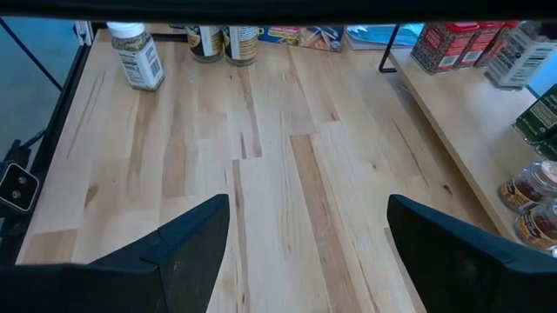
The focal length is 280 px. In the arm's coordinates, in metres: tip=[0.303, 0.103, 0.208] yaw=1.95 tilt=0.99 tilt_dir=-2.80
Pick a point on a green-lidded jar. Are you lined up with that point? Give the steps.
Green-lidded jar: pixel (536, 121)
Going straight down, the gripper lands at: (280, 303)
Offset right in the image ≈ 0.337 m
Offset up in the image ≈ 0.213 m
Image right, in the arm's axes = (cos(yaw), sin(yaw)) = (cos(1.95), sin(1.95)) = (-0.370, 0.929)
Image up, in the arm's axes = (-sin(yaw), cos(yaw)) = (-0.929, -0.370)
Move = offset right · image right + offset up · image up = 0.337 · (-0.370, 0.929) + 0.213 · (-0.929, -0.370) = (-0.323, 0.234) m
Goal = tip + move = (0.303, 0.103) + (-0.323, 0.234) = (-0.020, 0.337) m
Distance to move = √((-0.323)² + 0.234²) = 0.399 m
Lined up (within 0.02 m)? 0.399 ≥ 0.02, so no
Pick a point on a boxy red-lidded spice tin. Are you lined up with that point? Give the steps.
Boxy red-lidded spice tin: pixel (444, 38)
Going straight down, the gripper lands at: (280, 303)
Offset right in the image ≈ 0.238 m
Offset up in the image ≈ 0.348 m
Image right, in the arm's axes = (cos(yaw), sin(yaw)) = (cos(1.95), sin(1.95)) = (-0.370, 0.929)
Image up, in the arm's axes = (-sin(yaw), cos(yaw)) = (-0.929, -0.370)
Move = offset right · image right + offset up · image up = 0.238 · (-0.370, 0.929) + 0.348 · (-0.929, -0.370) = (-0.411, 0.092) m
Goal = tip + move = (0.303, 0.103) + (-0.411, 0.092) = (-0.108, 0.195) m
Distance to move = √((-0.411)² + 0.092²) = 0.421 m
Lined up (within 0.02 m)? 0.421 ≥ 0.02, so no
